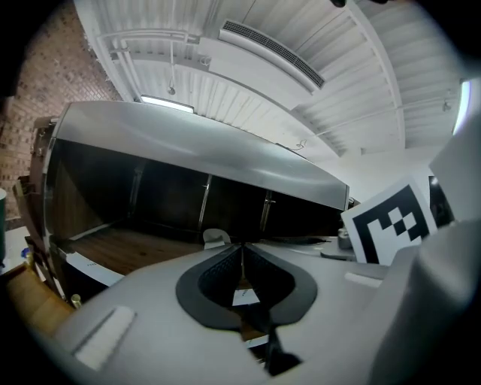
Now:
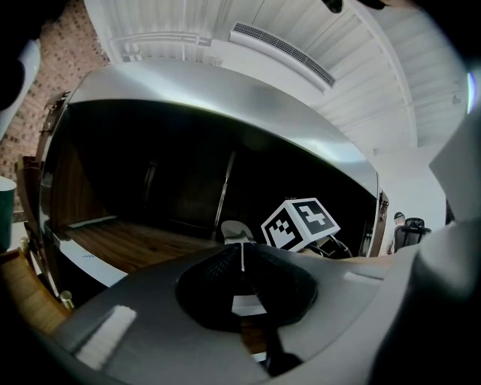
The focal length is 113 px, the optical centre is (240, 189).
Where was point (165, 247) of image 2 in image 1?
[153, 251]
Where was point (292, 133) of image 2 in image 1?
[238, 172]
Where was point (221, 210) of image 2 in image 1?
[203, 214]
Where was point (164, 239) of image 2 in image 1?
[151, 244]
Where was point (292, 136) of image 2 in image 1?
[238, 175]
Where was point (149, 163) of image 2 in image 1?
[135, 171]
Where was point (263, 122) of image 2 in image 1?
[211, 167]
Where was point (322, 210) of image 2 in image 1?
moved
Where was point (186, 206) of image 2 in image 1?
[170, 211]
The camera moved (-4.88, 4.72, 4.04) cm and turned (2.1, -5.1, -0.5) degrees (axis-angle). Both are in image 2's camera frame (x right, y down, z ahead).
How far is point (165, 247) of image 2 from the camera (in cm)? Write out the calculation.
Match in image 1: (153, 251)
Lens distortion: too large to triangulate
Estimated depth ≈ 22.9 cm
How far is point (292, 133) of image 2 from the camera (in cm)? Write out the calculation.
Match in image 1: (238, 172)
Lens distortion: too large to triangulate
Estimated depth ≈ 11.7 cm
